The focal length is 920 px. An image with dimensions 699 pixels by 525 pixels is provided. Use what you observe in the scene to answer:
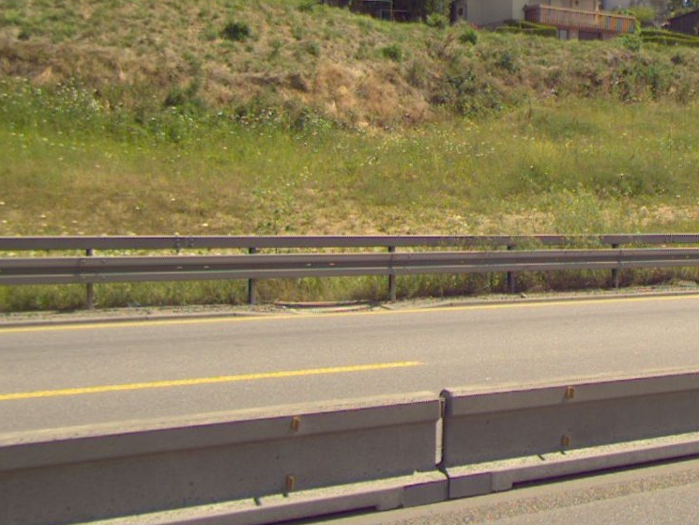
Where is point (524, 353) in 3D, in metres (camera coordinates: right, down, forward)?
(1.61, 0.81, 8.44)

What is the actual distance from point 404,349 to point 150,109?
932 inches

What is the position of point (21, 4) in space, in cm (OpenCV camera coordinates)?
(-1168, -905, 3575)

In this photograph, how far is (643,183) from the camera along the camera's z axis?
27.3 metres

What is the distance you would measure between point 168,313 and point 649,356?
228 inches

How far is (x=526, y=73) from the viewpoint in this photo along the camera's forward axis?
147 ft

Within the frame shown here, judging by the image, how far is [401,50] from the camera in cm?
4116

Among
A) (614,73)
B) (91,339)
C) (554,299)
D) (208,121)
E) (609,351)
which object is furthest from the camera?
(614,73)

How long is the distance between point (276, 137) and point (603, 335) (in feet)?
71.8

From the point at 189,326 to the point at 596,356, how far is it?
173 inches

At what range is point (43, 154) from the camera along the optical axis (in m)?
26.5

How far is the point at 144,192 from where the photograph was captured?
2261 cm

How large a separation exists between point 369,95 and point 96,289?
81.3 ft

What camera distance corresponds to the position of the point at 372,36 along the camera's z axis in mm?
41333

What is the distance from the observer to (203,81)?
33.5 metres

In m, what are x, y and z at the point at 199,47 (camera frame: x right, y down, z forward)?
(-5.49, -7.74, 35.66)

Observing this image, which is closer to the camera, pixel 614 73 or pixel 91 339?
pixel 91 339

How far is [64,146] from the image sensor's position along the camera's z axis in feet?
92.2

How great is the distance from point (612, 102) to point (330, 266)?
107 feet

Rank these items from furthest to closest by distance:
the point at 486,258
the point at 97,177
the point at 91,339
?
the point at 97,177, the point at 486,258, the point at 91,339

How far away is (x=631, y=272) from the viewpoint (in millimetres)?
15114

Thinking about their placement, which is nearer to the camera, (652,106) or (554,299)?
(554,299)

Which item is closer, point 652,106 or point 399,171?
point 399,171
